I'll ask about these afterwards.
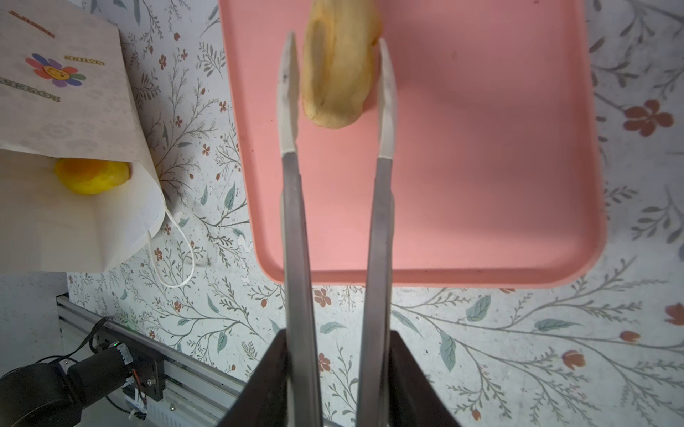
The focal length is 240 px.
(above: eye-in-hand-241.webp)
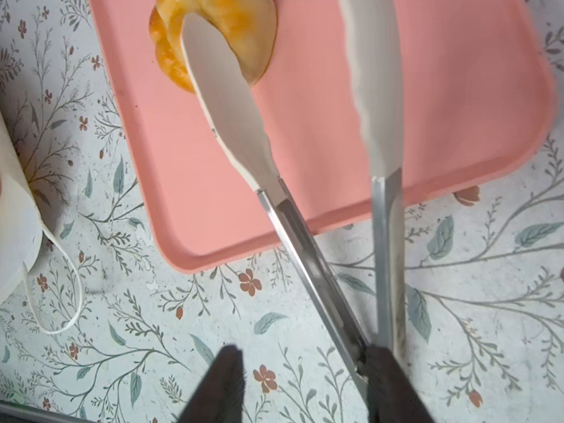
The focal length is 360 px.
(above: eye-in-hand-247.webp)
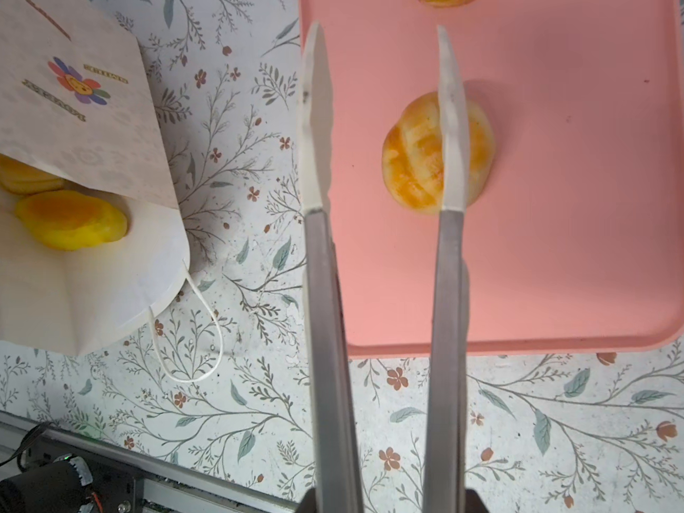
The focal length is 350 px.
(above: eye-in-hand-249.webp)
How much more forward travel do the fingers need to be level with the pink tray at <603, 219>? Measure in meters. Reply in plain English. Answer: Approx. 0.177 meters.
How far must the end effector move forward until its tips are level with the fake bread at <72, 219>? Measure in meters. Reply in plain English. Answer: That'd be 0.293 meters.
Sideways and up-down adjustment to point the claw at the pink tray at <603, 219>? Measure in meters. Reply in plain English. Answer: It needs 0.145 meters right and 0.030 meters up.
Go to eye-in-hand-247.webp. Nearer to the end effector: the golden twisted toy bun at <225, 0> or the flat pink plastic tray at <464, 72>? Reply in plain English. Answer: Should be the flat pink plastic tray.
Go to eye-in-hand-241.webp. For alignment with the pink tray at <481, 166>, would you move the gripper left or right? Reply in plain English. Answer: Right, as far as I can tell.
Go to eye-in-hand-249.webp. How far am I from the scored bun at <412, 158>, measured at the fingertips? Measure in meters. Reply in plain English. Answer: approx 0.207 meters
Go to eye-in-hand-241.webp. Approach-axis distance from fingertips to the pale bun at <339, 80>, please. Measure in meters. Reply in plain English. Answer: Roughly 0.100 meters.
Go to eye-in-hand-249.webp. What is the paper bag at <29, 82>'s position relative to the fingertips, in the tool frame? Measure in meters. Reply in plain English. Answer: The move is 0.273 meters left, 0.110 meters up and 0.251 meters forward.
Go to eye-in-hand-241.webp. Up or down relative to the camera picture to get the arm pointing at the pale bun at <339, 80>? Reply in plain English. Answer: It has to go up to point at the pale bun at <339, 80>.
